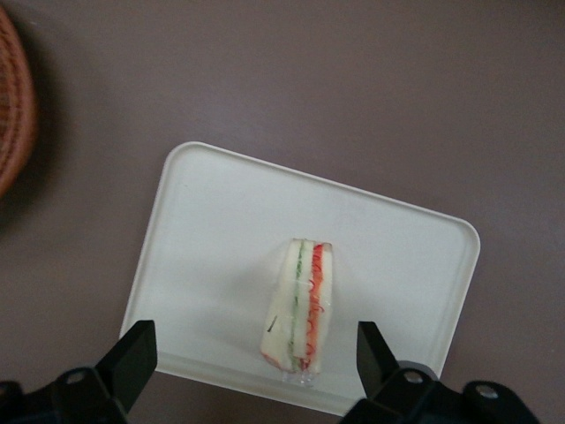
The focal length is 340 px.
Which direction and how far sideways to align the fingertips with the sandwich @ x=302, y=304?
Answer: Around 0.031 metres right.
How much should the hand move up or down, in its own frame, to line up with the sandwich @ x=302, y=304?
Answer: Move 0.065 metres down.
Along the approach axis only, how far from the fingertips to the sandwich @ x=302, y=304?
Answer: Estimated 0.173 metres.
